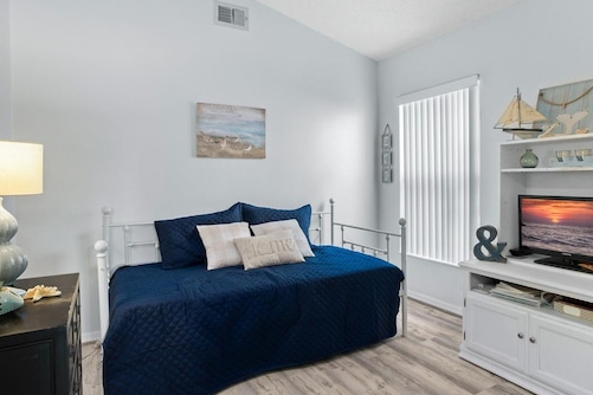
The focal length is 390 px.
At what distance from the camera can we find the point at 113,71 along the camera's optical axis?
3118 millimetres

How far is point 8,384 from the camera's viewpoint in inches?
50.4

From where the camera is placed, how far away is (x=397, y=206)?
4177 millimetres

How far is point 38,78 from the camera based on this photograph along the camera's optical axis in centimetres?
290

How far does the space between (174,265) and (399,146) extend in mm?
2559

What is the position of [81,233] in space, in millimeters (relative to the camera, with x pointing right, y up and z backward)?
(-1643, -270, -3090)

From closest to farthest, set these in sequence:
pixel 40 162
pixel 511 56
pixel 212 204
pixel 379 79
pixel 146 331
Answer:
pixel 40 162
pixel 146 331
pixel 511 56
pixel 212 204
pixel 379 79

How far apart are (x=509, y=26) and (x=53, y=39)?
11.5 ft

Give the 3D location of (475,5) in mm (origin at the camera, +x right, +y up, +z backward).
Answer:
(1449, 1558, -2971)

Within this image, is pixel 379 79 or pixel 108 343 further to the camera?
pixel 379 79

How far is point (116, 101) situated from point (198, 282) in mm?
1635

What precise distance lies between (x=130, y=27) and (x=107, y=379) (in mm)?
2560

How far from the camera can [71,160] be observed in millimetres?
3024

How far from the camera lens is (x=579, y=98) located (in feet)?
7.80

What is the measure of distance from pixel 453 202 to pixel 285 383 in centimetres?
215

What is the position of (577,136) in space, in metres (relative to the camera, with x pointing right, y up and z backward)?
(1.67, 0.36, -2.19)

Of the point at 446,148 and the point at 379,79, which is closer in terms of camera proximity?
the point at 446,148

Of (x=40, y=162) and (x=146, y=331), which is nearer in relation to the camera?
(x=40, y=162)

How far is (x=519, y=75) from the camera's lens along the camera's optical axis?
288 cm

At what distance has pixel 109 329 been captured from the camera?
2.16m

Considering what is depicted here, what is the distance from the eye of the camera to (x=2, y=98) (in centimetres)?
268

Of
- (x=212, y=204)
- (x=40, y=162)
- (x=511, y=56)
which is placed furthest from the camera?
(x=212, y=204)

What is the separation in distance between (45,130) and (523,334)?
3.52m
